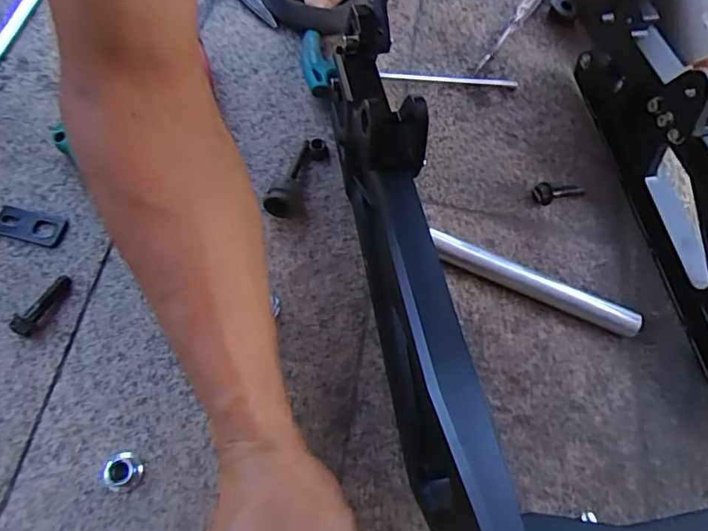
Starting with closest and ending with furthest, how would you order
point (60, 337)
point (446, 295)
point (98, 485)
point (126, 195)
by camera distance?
point (126, 195), point (446, 295), point (98, 485), point (60, 337)

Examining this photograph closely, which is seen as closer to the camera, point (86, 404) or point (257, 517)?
point (257, 517)

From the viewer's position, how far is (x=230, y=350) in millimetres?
291

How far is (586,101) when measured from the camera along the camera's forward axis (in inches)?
19.26

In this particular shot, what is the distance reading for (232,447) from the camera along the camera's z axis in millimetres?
298

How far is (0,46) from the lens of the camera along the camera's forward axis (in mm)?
453

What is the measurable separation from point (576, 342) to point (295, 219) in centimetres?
23.3

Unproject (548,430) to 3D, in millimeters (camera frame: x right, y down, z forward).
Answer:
(134, 114, 381)

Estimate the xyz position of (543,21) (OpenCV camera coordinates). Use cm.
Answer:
(19.2, -24.9, 53.5)

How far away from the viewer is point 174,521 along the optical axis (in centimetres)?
33.1

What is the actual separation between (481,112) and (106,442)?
0.402 m

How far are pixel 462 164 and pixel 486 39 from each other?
151 millimetres

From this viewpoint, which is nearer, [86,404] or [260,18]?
[86,404]

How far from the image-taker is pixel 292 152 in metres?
0.446

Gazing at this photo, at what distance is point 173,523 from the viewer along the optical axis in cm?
33.1

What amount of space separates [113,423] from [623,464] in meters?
0.345

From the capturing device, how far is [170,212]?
27.4 centimetres

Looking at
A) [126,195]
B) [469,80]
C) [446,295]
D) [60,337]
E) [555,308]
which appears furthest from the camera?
[469,80]

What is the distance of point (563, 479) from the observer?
36.8cm

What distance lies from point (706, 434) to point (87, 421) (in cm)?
42.4

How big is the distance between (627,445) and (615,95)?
28.1 cm

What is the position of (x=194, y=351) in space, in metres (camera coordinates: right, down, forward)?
(-0.089, 0.047, 0.293)

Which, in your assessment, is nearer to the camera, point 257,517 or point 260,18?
point 257,517
